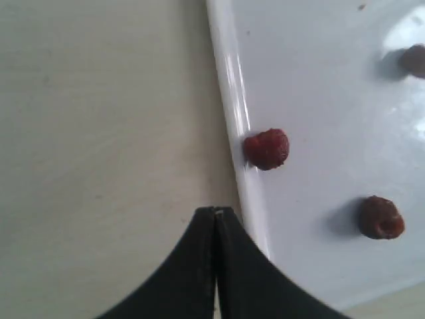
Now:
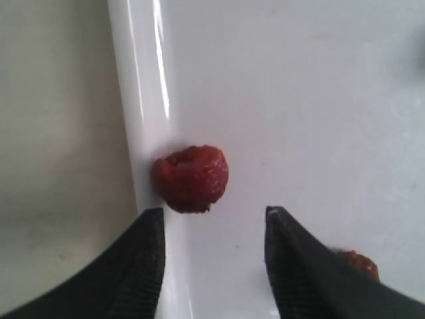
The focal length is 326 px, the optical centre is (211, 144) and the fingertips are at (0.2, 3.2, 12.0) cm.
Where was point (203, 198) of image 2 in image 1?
[276, 160]
